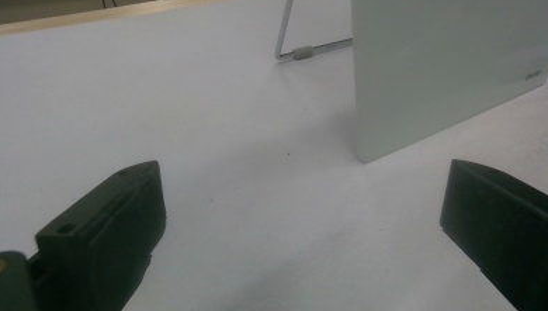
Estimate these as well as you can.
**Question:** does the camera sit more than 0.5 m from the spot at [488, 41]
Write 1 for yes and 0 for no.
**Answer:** 0

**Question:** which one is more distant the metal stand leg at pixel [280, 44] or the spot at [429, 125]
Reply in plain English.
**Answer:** The metal stand leg at pixel [280, 44] is more distant.

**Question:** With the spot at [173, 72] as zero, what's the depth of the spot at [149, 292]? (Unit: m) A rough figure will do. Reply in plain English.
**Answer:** Around -0.14 m, I think.

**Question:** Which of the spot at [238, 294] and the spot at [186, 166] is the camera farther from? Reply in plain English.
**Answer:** the spot at [186, 166]

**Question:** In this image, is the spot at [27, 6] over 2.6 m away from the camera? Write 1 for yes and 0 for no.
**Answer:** 0

